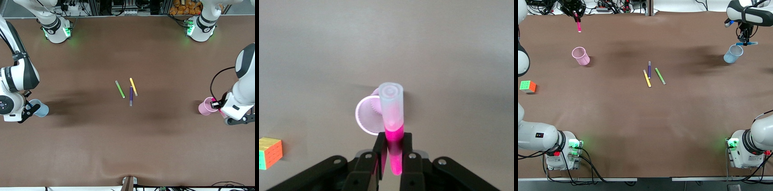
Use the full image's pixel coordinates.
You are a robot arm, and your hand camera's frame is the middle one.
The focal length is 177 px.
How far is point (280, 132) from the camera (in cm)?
52.3
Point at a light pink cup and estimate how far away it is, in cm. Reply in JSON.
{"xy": [367, 116], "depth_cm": 41.6}
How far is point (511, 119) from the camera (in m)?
0.434
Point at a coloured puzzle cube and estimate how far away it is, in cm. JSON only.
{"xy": [270, 152], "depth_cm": 49.6}
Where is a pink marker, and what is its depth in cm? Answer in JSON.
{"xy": [394, 147], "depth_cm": 14.8}
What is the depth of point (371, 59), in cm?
44.1
